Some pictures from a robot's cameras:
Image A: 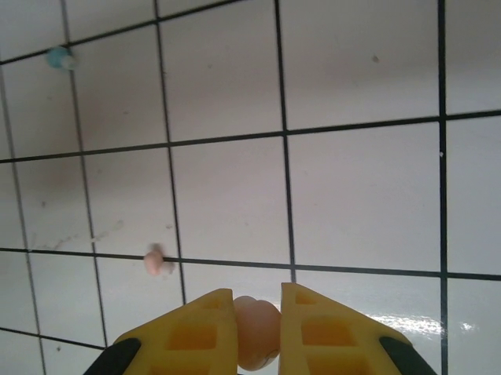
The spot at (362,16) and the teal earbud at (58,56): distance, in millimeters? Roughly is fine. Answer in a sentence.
A straight line from the spot at (362,16) to the teal earbud at (58,56) would be 256 millimeters long.
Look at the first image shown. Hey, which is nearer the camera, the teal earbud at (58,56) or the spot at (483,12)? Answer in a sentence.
Comparing the teal earbud at (58,56) with the spot at (483,12), the nearer to the camera is the spot at (483,12).
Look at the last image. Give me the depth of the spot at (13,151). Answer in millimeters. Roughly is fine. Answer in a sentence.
The depth at the spot at (13,151) is 329 millimeters.
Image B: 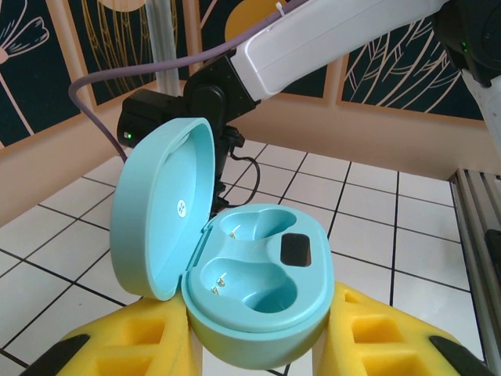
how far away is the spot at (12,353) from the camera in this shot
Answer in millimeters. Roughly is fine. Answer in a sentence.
The distance from the camera to the spot at (12,353) comes out to 341 millimeters.
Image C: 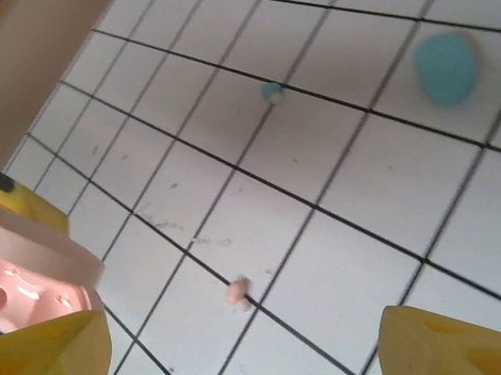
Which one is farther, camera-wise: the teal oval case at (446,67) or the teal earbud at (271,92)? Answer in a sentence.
Of the teal oval case at (446,67) and the teal earbud at (271,92), the more remote from the camera is the teal earbud.
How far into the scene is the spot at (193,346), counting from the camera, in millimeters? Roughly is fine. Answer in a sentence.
From the viewpoint of this photo, the spot at (193,346) is 388 millimeters away.
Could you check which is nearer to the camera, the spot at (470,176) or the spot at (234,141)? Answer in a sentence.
Of the spot at (470,176) and the spot at (234,141), nearest the camera position is the spot at (470,176).
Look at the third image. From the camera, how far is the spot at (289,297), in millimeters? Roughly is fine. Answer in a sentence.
The spot at (289,297) is at a depth of 360 millimeters.
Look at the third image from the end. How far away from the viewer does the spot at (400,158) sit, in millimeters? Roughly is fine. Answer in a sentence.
The spot at (400,158) is at a depth of 200 millimeters.
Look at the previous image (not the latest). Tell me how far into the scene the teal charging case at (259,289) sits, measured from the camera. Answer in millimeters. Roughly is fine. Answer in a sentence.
The teal charging case at (259,289) is at a depth of 82 millimeters.
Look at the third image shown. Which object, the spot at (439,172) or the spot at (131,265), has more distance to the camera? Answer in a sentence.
When the spot at (439,172) and the spot at (131,265) are compared by camera distance, the farther is the spot at (131,265).
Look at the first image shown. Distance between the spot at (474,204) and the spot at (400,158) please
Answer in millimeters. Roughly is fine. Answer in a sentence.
As the crow flies, the spot at (474,204) to the spot at (400,158) is 51 millimeters.
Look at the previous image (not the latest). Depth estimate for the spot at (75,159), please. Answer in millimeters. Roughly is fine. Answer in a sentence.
Looking through the camera, the spot at (75,159) is about 626 millimeters away.
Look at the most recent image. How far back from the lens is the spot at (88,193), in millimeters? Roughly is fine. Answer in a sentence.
From where the picture was taken, the spot at (88,193) is about 535 millimeters away.
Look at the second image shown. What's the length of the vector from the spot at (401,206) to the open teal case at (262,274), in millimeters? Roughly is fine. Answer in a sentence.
Measured in 3D, the distance from the spot at (401,206) to the open teal case at (262,274) is 553 millimeters.
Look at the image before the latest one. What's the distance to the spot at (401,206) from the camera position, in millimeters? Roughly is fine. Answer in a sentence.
The spot at (401,206) is at a depth of 563 millimeters.
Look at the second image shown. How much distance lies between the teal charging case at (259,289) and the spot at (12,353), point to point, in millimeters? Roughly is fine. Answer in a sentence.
The distance of the teal charging case at (259,289) from the spot at (12,353) is about 402 millimeters.
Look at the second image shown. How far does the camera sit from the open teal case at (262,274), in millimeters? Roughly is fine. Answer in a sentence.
Looking through the camera, the open teal case at (262,274) is about 83 millimeters away.
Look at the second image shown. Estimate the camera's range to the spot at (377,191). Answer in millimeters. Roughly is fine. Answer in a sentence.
Along the camera's viewing axis, the spot at (377,191) is 602 millimeters out.
